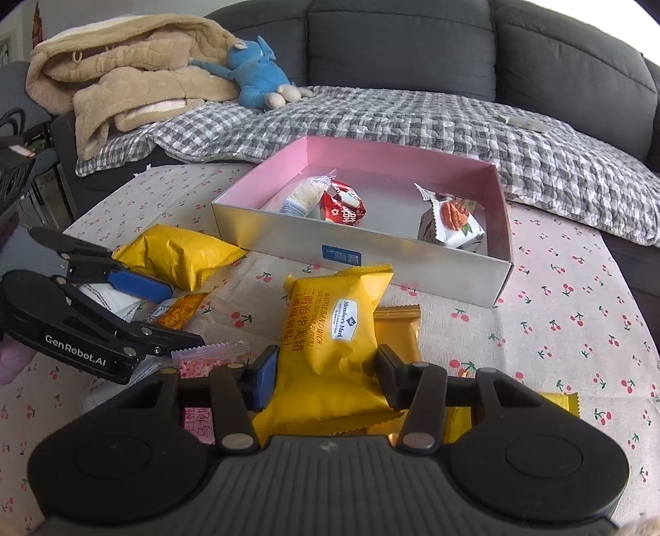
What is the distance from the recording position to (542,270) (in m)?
0.239

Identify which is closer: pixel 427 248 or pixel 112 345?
pixel 112 345

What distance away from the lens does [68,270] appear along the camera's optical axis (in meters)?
0.148

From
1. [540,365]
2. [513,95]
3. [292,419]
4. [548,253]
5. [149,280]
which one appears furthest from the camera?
[513,95]

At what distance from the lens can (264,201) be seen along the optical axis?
0.333 metres

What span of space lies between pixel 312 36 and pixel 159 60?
1.550ft

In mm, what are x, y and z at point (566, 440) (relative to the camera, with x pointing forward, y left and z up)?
(45, -52, -35)

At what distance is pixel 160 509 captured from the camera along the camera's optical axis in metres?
0.034

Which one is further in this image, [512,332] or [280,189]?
[280,189]

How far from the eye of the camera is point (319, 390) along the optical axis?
11.9cm

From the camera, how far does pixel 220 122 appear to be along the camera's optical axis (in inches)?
22.15

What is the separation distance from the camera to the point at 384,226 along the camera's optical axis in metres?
0.291

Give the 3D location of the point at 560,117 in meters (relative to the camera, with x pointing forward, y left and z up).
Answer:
(0.566, -0.637, 0.446)

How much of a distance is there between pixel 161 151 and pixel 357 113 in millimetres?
391

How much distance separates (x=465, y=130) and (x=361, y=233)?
0.282 metres

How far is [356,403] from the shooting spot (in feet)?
0.376

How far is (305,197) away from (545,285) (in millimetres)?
242

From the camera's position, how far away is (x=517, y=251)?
0.858 ft

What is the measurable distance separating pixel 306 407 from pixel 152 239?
0.667ft

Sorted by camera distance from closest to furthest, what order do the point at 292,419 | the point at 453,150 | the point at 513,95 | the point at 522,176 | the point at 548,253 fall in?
the point at 292,419, the point at 548,253, the point at 522,176, the point at 453,150, the point at 513,95

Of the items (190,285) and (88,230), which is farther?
(88,230)

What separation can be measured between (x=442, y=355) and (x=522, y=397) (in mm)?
117

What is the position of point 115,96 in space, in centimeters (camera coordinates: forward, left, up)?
(52.1, 52.6, 45.8)
